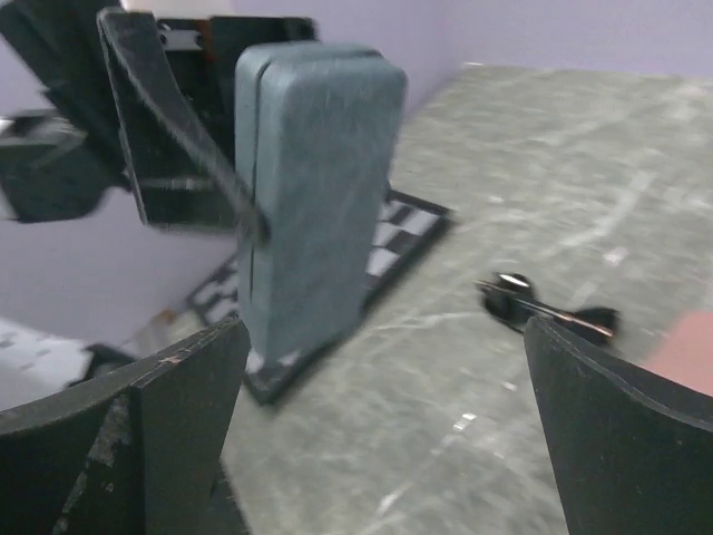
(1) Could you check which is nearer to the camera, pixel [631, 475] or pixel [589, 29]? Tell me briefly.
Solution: It's pixel [631, 475].
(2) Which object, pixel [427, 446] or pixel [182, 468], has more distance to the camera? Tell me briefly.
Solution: Pixel [427, 446] is the more distant one.
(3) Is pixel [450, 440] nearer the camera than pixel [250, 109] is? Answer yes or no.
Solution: no
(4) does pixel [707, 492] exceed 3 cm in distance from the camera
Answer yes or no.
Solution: yes
